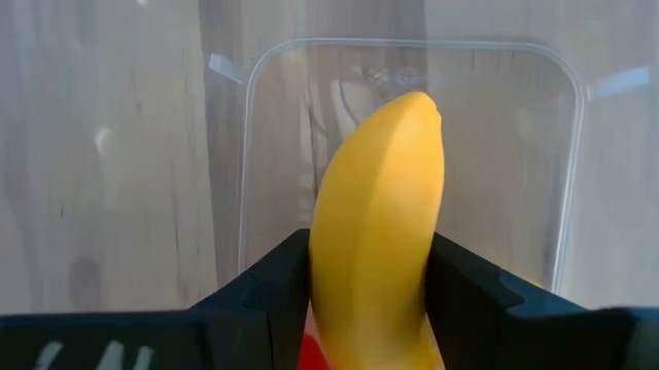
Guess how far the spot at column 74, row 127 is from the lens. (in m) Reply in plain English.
From the lens, the spot at column 74, row 127 is about 0.14 meters away.
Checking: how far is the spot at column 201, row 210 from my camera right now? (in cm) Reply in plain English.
Measured from the camera, the spot at column 201, row 210 is 13 centimeters away.
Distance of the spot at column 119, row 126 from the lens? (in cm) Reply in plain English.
The spot at column 119, row 126 lies at roughly 14 centimeters from the camera.
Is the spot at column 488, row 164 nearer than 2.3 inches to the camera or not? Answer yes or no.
No.
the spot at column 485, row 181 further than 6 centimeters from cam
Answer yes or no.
Yes.
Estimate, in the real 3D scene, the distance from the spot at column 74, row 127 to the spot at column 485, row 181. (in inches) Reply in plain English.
In the real scene, the spot at column 74, row 127 and the spot at column 485, row 181 are separated by 7 inches, point to point.
